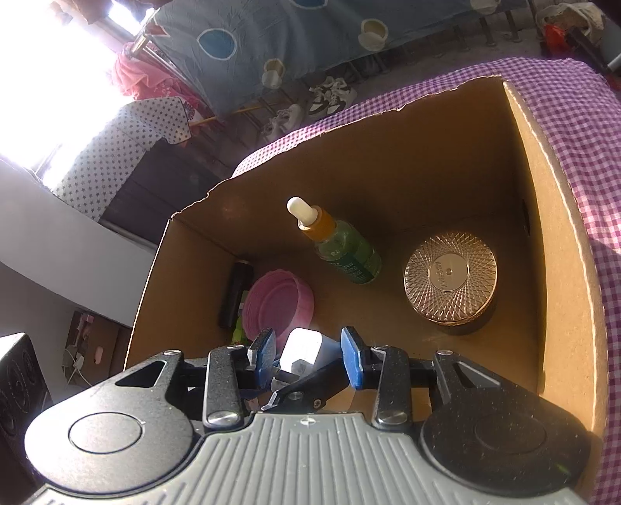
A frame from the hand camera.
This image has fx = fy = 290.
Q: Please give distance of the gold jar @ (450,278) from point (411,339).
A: Approximately 5.8 centimetres.
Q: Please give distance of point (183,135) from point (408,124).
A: Approximately 123.5 centimetres.
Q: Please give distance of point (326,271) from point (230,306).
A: Approximately 10.9 centimetres.
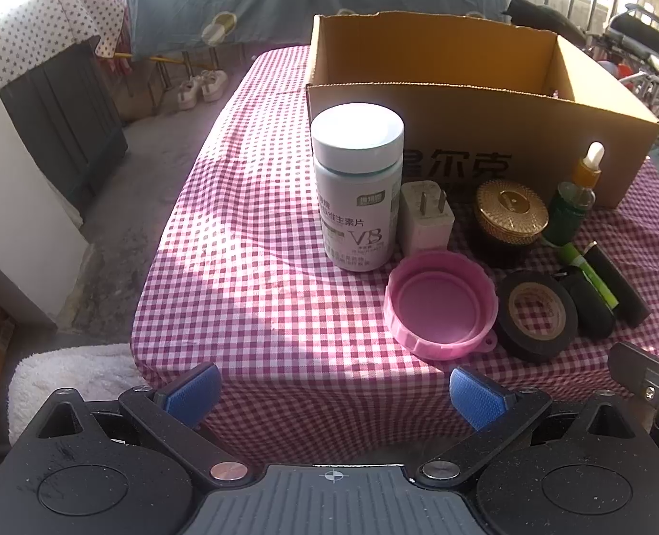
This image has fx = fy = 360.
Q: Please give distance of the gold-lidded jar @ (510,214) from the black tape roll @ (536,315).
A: Approximately 6.8 centimetres.
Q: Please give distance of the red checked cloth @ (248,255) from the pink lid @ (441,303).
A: Approximately 13.7 centimetres.
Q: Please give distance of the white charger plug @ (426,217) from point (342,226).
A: Approximately 5.2 centimetres.
